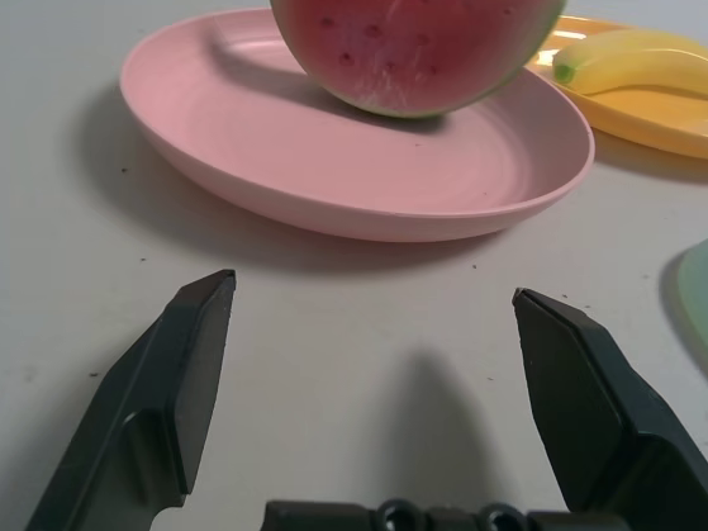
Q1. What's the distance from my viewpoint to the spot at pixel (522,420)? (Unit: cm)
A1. around 14.2 centimetres

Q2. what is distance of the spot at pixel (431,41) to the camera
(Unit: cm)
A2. around 22.3 centimetres

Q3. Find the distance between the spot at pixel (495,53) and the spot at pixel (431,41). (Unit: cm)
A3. around 2.9 centimetres

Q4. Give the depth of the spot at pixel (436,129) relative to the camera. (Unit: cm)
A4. around 25.1 centimetres

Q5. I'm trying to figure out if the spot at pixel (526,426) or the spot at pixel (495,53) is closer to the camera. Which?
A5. the spot at pixel (526,426)

